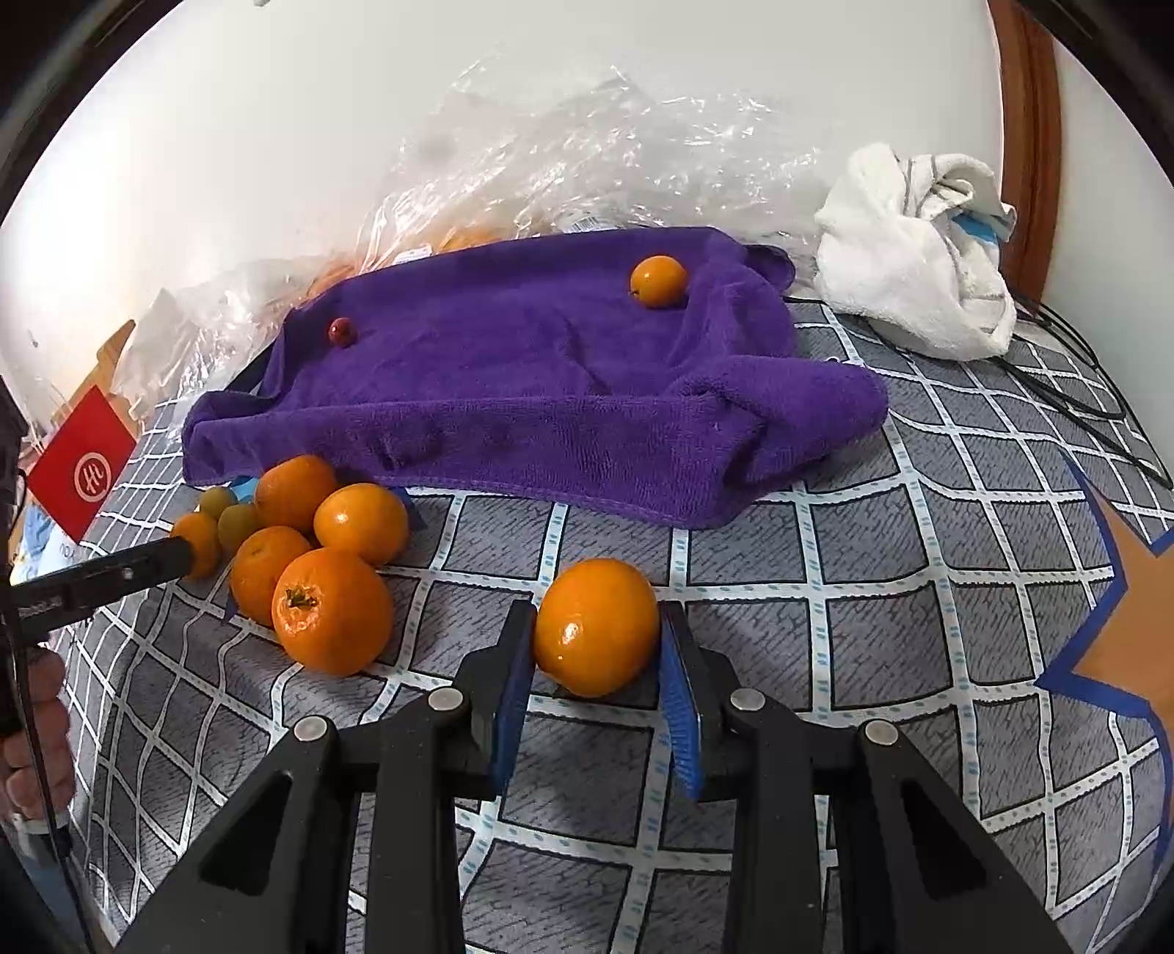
Q: Give the depth of the orange relative to the camera.
1: 3.5 cm
2: 5.9 cm
3: 17.0 cm
4: 10.0 cm
A: 4: 10.0 cm
Q: Width across the orange, please.
1: 1.4 cm
2: 2.9 cm
A: 2: 2.9 cm
